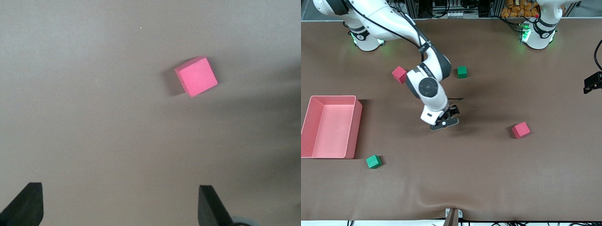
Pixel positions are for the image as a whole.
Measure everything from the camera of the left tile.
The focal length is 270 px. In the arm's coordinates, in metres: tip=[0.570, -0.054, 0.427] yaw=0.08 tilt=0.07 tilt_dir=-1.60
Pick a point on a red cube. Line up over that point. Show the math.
Red cube: pixel (195, 76)
Where the gripper would land: (134, 97)
Error right in the picture ≈ 0.123 m
Error up in the picture ≈ 0.047 m
Picture right, in the arm's axes = (cos(yaw), sin(yaw)) = (cos(0.08), sin(0.08)) = (0.997, 0.080)
Picture up, in the arm's axes = (-sin(yaw), cos(yaw)) = (-0.080, 0.997)
Move = error right × picture right + error up × picture up = 0.123 × (0.997, 0.080) + 0.047 × (-0.080, 0.997) = (0.119, 0.057) m
Goal = tip + move = (0.570, -0.054) + (0.119, 0.057) = (0.689, 0.003) m
Distance to move = √(0.119² + 0.057²) = 0.132 m
Already lined up (within 0.02 m)? 0.132 ≥ 0.02, so no
